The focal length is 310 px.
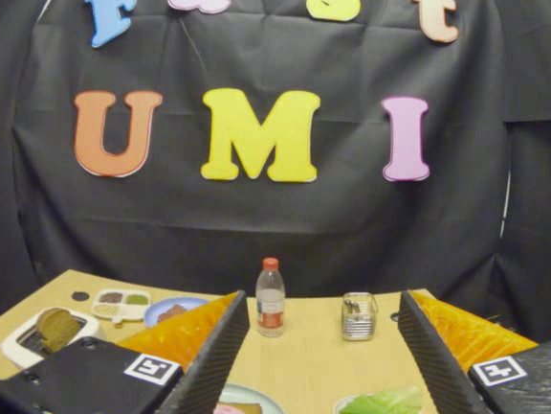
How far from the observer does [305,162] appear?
95.4 cm

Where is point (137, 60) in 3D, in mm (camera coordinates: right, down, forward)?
(-504, -535, 867)

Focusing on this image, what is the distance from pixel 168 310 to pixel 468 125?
3.894ft

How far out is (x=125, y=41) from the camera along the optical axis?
2.779 feet

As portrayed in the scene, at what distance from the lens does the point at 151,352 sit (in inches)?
3.71

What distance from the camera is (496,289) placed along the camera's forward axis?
2.999 ft

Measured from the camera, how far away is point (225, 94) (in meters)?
0.90

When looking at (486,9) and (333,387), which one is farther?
(486,9)

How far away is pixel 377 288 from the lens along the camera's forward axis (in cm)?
104.6

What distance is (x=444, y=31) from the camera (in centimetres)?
85.5

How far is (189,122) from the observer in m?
0.92

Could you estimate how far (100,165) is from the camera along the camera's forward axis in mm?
923

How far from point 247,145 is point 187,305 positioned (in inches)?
22.44

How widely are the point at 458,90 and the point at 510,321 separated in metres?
1.02

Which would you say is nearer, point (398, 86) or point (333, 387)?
point (333, 387)

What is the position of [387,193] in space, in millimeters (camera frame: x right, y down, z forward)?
(368, -47, 970)

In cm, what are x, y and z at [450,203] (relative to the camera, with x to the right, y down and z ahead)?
(61.4, 0.4, 97.4)

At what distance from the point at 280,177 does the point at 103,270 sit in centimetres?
75.3

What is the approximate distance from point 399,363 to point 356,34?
1121mm

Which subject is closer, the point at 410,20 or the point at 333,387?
the point at 333,387

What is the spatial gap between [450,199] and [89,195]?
1269 millimetres
